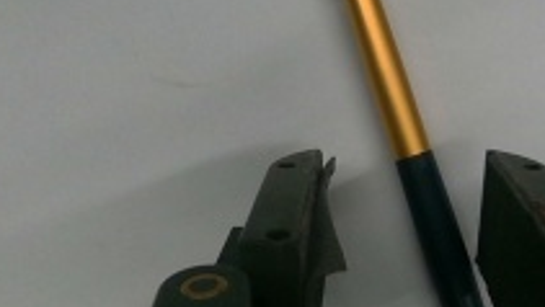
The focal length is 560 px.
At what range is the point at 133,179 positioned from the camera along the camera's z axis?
0.379 ft

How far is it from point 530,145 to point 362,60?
3.8cm

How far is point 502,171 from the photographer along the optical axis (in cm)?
8.3

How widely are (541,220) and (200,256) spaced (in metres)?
0.067

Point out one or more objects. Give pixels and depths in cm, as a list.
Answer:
- paintbrush (388, 78): 10.7 cm

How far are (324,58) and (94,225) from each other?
56mm

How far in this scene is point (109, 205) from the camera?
11.6 cm

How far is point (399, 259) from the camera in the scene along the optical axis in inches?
4.33

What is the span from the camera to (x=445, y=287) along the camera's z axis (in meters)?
0.106

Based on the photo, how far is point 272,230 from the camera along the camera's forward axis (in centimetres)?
7.0

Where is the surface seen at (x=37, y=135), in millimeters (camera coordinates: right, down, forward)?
(-46, -3, 118)

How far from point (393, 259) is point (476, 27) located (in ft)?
0.165

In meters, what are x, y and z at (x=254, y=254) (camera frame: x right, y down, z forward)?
(-0.002, 0.012, 0.068)

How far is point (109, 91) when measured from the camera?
0.117 m

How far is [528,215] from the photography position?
0.073m
